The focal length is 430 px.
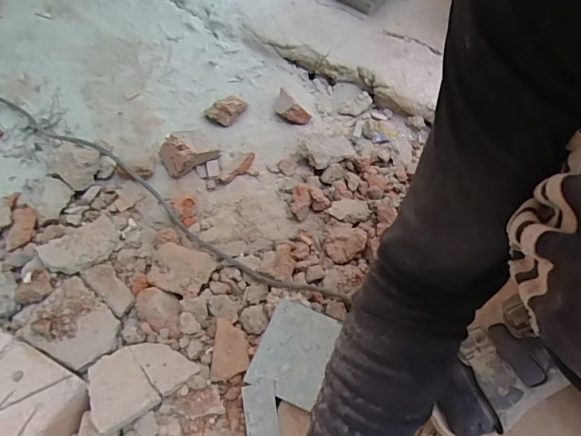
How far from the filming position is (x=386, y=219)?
0.611 m

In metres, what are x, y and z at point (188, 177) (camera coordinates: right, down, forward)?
(-0.156, -0.063, 0.680)

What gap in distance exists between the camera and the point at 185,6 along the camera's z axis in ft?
2.813

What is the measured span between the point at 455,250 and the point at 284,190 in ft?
1.455

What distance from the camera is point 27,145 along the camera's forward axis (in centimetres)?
71.7

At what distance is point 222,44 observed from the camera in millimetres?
827

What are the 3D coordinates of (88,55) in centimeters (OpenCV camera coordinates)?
(-36.1, -29.1, 80.4)

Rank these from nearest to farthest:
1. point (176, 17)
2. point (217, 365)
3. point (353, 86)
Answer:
point (217, 365), point (353, 86), point (176, 17)

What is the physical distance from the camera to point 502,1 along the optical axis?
15.7cm

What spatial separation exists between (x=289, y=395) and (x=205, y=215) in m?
0.293

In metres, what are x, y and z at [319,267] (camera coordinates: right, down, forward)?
(0.040, 0.067, 0.579)

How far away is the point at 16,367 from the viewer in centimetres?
46.3

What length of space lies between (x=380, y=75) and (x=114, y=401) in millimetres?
627

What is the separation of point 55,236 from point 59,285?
0.071 metres

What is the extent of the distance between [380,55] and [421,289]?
610mm

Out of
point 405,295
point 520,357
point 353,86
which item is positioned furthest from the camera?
point 353,86

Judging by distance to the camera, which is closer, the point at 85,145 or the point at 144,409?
the point at 144,409

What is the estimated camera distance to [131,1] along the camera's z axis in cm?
90.9

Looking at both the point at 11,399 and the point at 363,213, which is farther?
the point at 363,213

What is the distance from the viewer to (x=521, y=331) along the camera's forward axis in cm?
41.9

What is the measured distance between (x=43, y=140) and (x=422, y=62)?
64.7cm

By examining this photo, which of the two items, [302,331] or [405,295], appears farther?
[302,331]

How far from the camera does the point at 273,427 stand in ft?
1.491
